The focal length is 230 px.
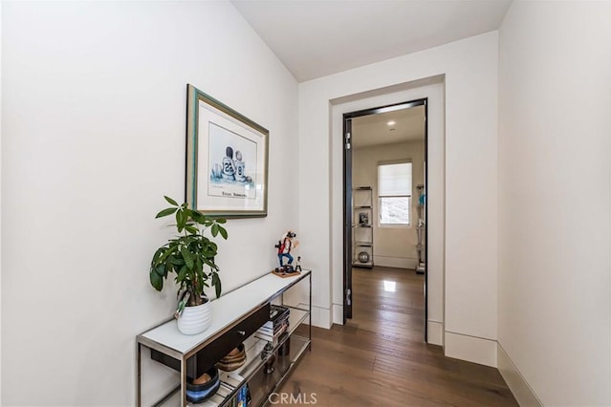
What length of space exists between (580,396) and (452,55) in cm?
227

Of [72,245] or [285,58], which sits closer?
[72,245]

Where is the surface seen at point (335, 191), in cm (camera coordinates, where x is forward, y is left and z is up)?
(256, -33, 13)

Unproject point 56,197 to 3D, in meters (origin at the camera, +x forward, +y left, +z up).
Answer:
(0.78, 0.85, 0.02)

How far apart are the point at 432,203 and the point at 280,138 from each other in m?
1.56

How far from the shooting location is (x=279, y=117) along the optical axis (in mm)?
2169

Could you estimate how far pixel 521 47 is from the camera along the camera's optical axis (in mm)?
1437

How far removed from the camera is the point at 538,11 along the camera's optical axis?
1249 millimetres

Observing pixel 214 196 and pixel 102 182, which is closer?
pixel 102 182

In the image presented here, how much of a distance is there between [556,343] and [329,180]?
1872 millimetres

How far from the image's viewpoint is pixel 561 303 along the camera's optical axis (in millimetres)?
1069

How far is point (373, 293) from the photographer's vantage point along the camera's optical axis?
10.9 ft

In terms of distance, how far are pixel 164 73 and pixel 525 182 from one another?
2.11m

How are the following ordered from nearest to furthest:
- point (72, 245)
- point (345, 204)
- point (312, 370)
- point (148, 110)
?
point (72, 245), point (148, 110), point (312, 370), point (345, 204)

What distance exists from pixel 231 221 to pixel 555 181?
1.80 m

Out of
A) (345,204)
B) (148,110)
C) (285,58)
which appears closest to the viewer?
(148,110)

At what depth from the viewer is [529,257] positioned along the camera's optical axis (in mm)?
1339

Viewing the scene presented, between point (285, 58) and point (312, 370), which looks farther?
point (285, 58)

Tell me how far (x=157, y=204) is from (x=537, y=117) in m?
2.06

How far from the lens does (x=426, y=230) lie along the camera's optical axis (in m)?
2.15

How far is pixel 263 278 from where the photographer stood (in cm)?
183

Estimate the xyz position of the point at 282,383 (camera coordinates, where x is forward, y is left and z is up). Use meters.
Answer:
(1.60, 0.16, -1.26)

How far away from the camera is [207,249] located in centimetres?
101
